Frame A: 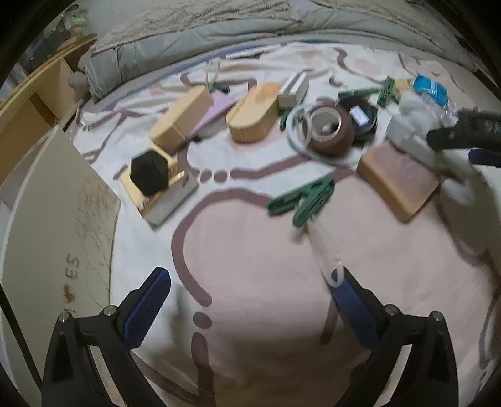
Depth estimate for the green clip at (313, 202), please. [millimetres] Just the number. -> 119
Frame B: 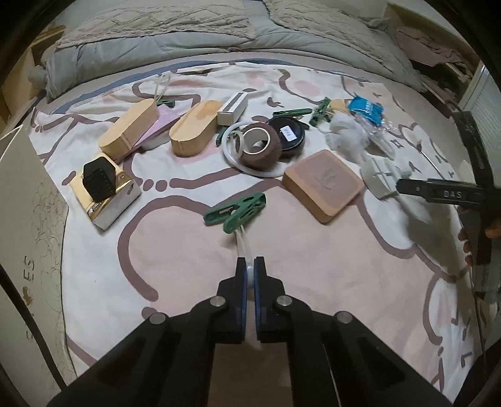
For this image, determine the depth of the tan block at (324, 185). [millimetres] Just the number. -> 168
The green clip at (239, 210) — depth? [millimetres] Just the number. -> 145
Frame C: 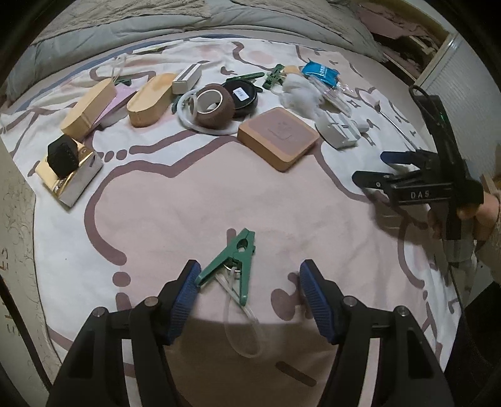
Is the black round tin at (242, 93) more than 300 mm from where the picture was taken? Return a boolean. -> false
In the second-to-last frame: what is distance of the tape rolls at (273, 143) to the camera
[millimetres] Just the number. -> 162
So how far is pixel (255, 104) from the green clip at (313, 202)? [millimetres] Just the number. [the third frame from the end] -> 120
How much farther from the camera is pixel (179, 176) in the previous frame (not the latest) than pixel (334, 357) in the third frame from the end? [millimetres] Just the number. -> 90
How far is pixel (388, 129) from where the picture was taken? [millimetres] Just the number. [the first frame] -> 131
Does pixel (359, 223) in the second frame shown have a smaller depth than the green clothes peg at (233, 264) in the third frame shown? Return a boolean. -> false
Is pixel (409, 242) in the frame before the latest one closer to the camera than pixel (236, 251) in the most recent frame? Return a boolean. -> false
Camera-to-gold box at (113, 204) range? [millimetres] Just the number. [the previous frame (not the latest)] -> 136
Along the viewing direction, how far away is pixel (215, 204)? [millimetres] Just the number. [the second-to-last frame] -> 161
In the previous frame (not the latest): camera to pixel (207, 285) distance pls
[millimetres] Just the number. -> 127
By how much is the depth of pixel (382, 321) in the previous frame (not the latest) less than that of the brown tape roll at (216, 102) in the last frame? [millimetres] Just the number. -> 45
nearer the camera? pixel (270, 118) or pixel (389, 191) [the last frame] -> pixel (389, 191)
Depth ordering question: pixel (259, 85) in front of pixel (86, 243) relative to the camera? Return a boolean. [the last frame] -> false
